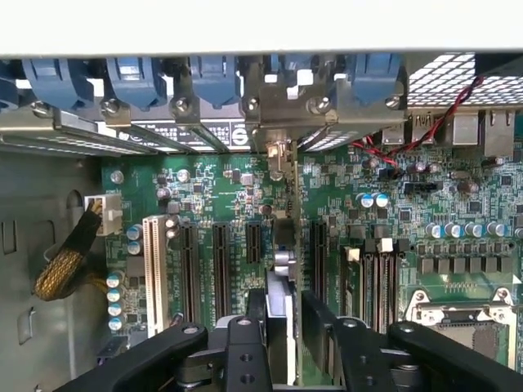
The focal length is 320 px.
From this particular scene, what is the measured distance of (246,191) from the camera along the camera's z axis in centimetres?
20.4

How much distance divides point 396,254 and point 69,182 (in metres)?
0.196

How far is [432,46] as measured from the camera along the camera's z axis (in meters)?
0.051

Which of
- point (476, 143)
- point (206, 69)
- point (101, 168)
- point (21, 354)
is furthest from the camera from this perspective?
point (101, 168)

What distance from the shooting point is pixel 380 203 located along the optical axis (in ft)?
0.649

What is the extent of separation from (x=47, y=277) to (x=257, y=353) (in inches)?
4.11

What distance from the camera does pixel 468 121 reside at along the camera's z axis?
0.573 feet

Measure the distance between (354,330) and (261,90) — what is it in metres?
0.079

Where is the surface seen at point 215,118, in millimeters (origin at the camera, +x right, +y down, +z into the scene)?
(-14, -24, 96)

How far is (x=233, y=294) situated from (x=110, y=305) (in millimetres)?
77

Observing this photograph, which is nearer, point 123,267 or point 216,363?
point 216,363

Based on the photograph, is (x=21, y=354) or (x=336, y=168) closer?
(x=21, y=354)

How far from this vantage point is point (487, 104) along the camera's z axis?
0.167 m

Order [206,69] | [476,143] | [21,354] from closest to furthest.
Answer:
[206,69] → [21,354] → [476,143]

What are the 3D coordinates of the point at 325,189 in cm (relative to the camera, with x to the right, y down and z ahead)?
(4.1, -0.6, 20.5)

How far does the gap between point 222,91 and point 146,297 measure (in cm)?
16.7

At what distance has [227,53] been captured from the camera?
2.04 inches

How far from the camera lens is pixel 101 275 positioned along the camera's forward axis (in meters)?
0.202

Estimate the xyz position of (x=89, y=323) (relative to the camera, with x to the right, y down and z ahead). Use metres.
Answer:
(-0.105, 0.076, 0.195)

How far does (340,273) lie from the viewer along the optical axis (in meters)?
0.208

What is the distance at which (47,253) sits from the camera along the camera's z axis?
158 mm

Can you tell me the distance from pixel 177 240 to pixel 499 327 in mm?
219

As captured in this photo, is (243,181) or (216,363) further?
(243,181)
